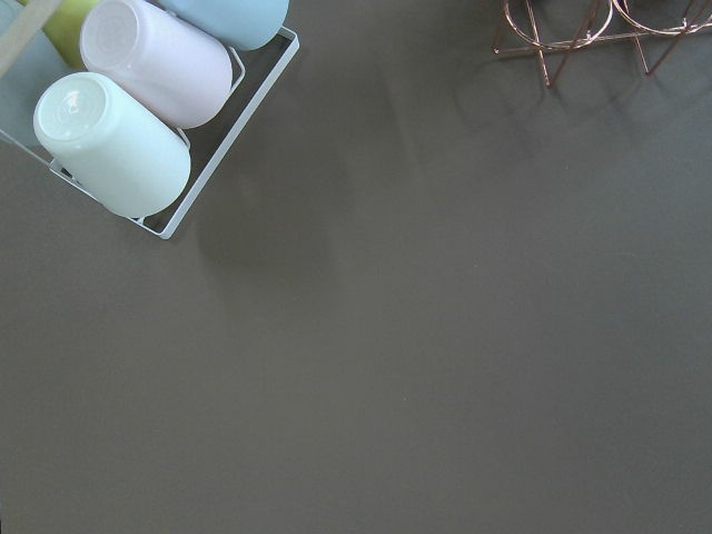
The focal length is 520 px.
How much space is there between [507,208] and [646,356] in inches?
6.35

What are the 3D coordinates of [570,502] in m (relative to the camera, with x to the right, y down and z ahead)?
(0.161, 0.175, 0.390)

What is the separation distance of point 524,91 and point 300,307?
0.28 meters

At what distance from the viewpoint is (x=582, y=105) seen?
1.513 feet

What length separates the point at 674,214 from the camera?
0.43m

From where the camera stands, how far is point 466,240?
44.0cm

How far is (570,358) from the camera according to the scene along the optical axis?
0.41 m

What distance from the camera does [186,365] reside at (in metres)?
0.43

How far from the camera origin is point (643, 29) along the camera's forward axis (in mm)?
468

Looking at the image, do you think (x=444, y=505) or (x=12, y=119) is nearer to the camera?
(x=12, y=119)

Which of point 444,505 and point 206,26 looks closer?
point 206,26

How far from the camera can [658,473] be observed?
0.39m

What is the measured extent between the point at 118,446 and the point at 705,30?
63.1 centimetres

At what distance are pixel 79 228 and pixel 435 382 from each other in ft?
1.12

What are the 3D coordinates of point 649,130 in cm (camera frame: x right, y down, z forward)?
(25.6, -12.2, 45.2)

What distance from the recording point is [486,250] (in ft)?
1.43

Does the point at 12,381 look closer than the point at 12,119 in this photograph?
No

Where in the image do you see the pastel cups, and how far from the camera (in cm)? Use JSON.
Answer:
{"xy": [157, 61], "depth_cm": 33.0}
